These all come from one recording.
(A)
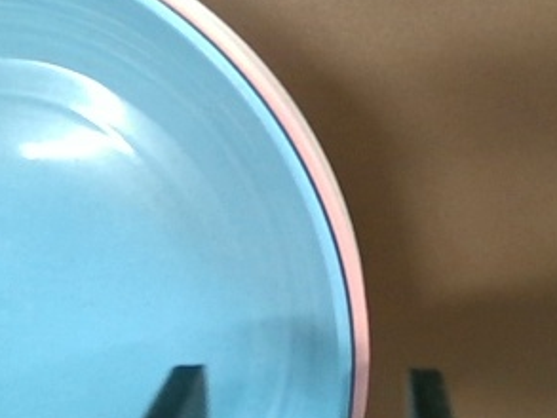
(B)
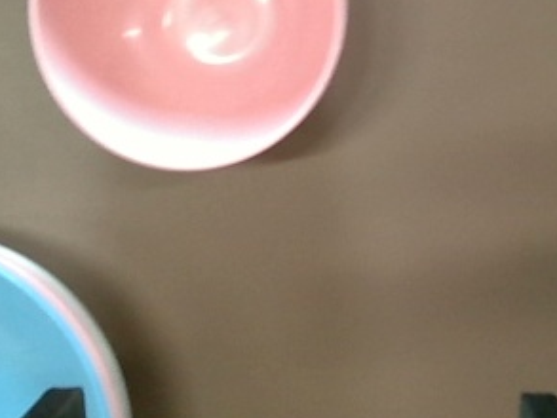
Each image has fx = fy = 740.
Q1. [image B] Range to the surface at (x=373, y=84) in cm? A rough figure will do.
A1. 36

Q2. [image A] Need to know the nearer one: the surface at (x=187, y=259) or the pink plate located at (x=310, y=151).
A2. pink plate located at (x=310, y=151)

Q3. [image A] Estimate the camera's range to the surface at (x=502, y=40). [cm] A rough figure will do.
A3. 18

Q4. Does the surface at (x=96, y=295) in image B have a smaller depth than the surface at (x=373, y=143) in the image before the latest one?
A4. No.

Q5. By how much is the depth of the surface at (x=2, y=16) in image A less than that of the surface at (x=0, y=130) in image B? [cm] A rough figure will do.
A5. 20

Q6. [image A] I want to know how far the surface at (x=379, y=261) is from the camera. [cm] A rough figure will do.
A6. 21

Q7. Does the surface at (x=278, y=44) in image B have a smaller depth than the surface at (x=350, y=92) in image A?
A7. No.

